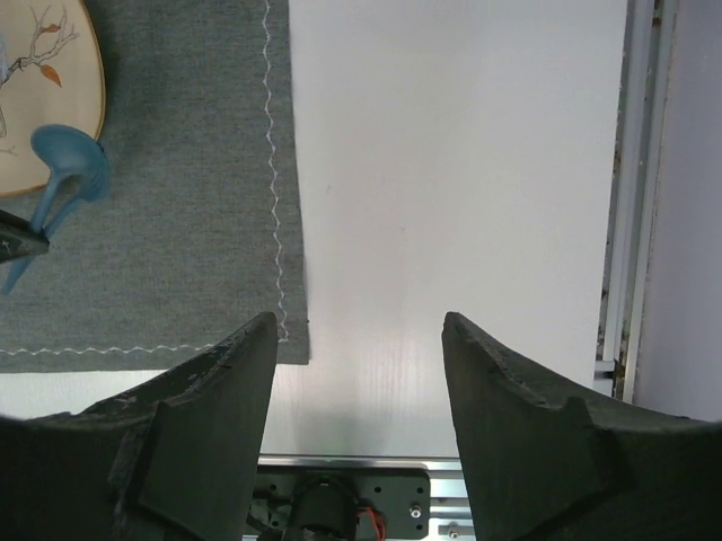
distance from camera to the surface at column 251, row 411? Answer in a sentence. The distance between the lens and the surface at column 251, row 411 is 113 millimetres.
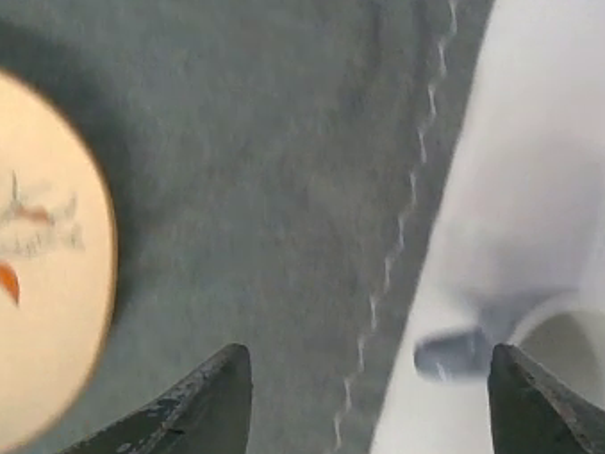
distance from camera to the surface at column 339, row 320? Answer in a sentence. The distance between the lens and the surface at column 339, row 320 is 369 millimetres.
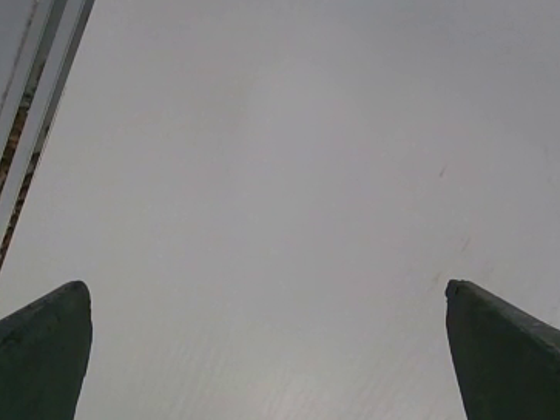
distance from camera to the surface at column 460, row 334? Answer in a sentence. The distance between the lens and the surface at column 460, row 334 is 139 millimetres.
